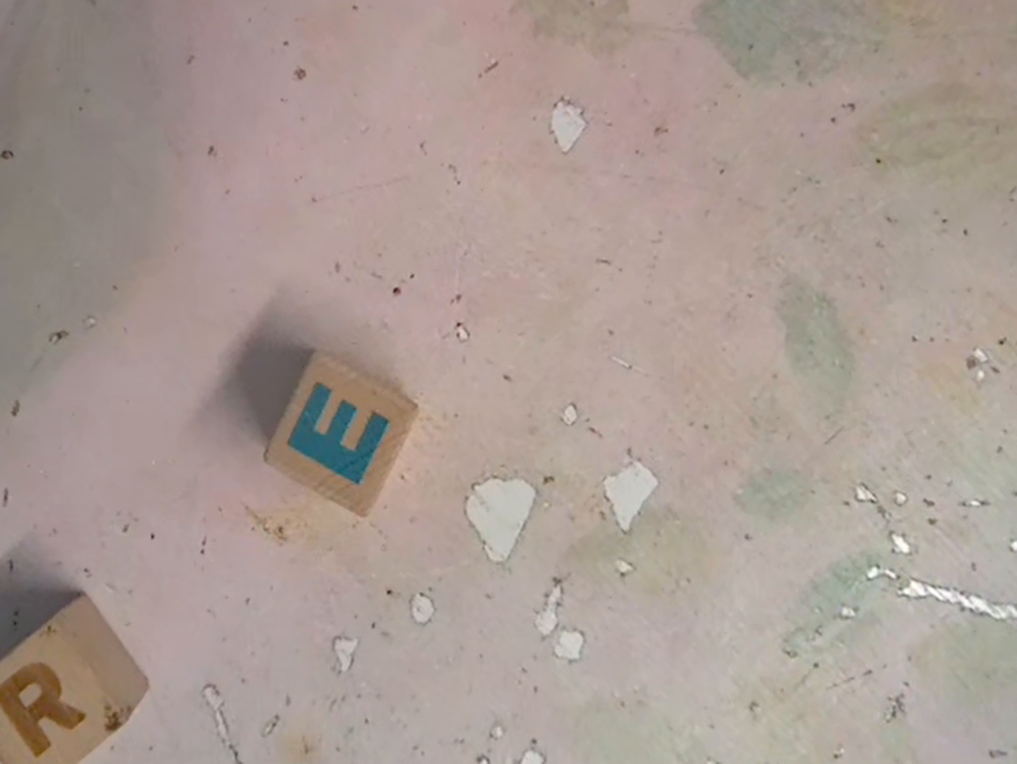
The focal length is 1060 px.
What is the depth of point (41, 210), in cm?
28.4
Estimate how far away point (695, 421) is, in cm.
28.4
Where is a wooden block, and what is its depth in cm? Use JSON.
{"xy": [52, 701], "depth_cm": 25.3}
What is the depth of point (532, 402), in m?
0.284
